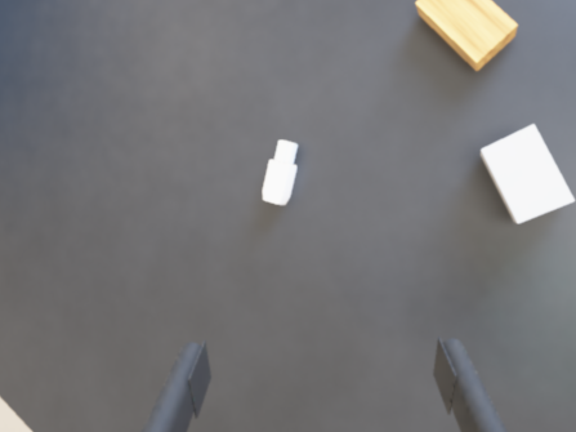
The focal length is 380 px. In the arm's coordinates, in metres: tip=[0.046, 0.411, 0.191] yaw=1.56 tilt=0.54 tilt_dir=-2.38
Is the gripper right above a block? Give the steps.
Block: at (526, 174)
Where the gripper would land: (377, 304)
Gap right in the image ≈ 0.087 m
Gap up in the image ≈ 0.083 m
Image right, in the arm's axes = (cos(yaw), sin(yaw)) = (cos(1.56), sin(1.56)) = (0.011, 1.000)
Image up, in the arm's axes = (-sin(yaw), cos(yaw)) = (-1.000, 0.011)
Move = gap right × image right + gap up × image up = 0.087 × (0.011, 1.000) + 0.083 × (-1.000, 0.011) = (-0.082, 0.088) m
New position = tip + move = (0.046, 0.411) + (-0.082, 0.088) = (-0.036, 0.499) m
Distance to move = √((-0.082)² + 0.088²) = 0.120 m
Lined up (within 0.02 m)? 0.120 ≥ 0.02, so no
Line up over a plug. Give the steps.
Plug: at (280, 174)
Where the gripper would land: (377, 304)
Gap right in the image ≈ -0.066 m
Gap up in the image ≈ 0.090 m
Image right, in the arm's axes = (cos(yaw), sin(yaw)) = (cos(1.56), sin(1.56)) = (0.011, 1.000)
Image up, in the arm's axes = (-sin(yaw), cos(yaw)) = (-1.000, 0.011)
Move = gap right × image right + gap up × image up = -0.066 × (0.011, 1.000) + 0.090 × (-1.000, 0.011) = (-0.091, -0.065) m
New position = tip + move = (0.046, 0.411) + (-0.091, -0.065) = (-0.045, 0.346) m
Distance to move = √((-0.091)² + (-0.065)²) = 0.112 m
Lined up before the move (within 0.02 m)? 0.112 ≥ 0.02, so no
